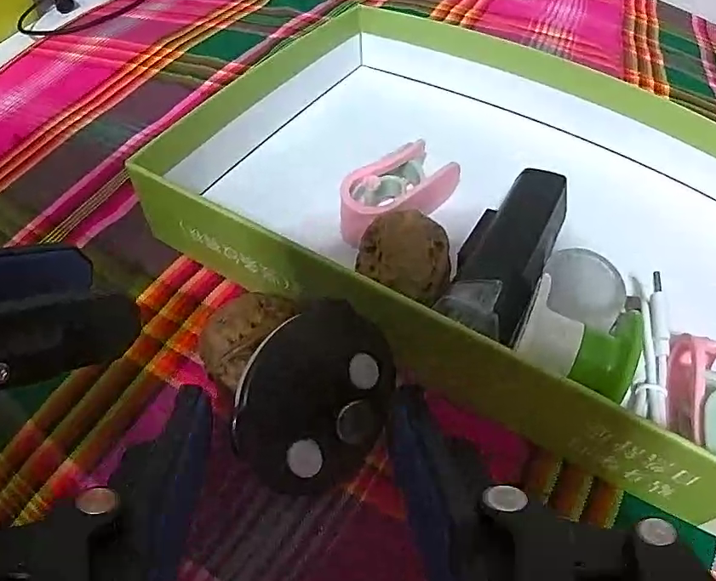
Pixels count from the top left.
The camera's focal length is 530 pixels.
range to point (400, 45): 0.23 metres
sensor-to-point (377, 224) distance: 0.15 metres
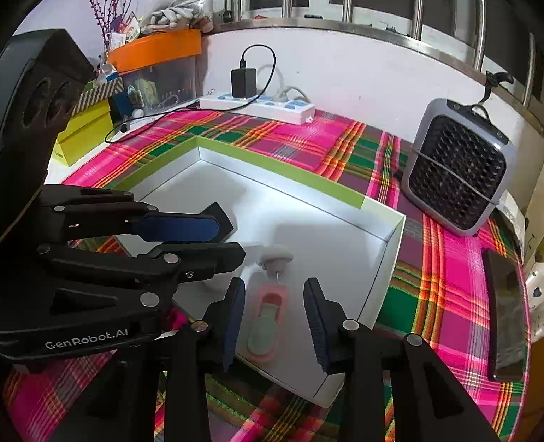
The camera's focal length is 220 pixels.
range to point (146, 178): 0.20 metres
sensor-to-point (373, 182) distance: 0.24 metres
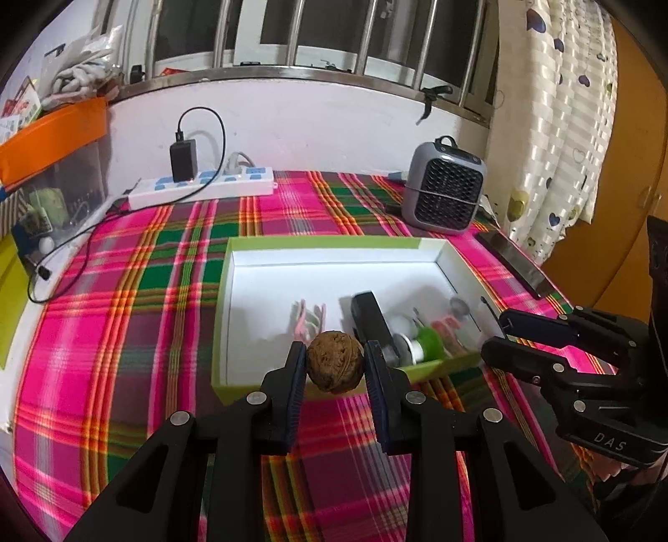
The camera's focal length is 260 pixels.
range to point (337, 132): 0.46 metres
sensor-to-point (182, 294) distance: 0.21 metres
